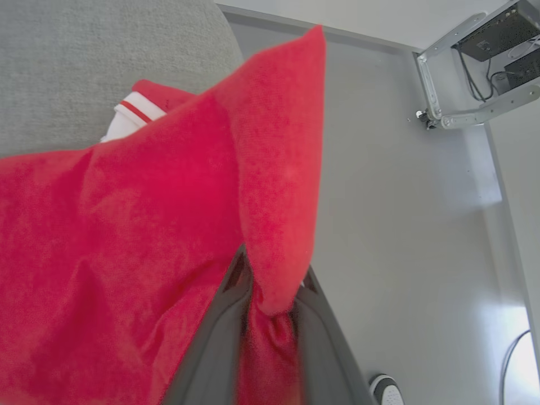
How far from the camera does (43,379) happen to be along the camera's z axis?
138mm

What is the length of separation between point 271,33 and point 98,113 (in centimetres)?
53.6

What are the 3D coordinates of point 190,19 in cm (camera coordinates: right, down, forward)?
(-7.8, -17.9, 28.3)

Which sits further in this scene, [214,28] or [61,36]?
[214,28]

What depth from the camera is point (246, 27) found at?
1.990 feet

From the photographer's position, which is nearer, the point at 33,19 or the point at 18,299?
the point at 18,299

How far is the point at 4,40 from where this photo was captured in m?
0.191

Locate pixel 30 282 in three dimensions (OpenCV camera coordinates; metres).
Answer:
(-0.139, 0.046, 0.152)

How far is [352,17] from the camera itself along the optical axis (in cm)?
61.8

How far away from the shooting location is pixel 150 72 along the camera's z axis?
237mm

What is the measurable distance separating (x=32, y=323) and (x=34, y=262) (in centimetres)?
3.4

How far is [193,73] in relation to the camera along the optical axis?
25.9 centimetres

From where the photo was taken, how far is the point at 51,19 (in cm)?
21.1

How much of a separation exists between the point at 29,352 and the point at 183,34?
27.8cm

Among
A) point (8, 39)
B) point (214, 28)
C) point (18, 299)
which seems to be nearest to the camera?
point (18, 299)

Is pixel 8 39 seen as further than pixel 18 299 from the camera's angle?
Yes

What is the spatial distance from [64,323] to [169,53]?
0.228m

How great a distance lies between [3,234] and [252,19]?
2.011ft

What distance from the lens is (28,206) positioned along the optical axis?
15.7 centimetres

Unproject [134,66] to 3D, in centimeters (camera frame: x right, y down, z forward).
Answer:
(-11.0, -11.1, 23.1)

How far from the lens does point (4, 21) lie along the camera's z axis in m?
0.195

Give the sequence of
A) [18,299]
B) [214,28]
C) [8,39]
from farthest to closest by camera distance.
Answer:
1. [214,28]
2. [8,39]
3. [18,299]

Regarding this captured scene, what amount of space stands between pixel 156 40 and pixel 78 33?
59 mm
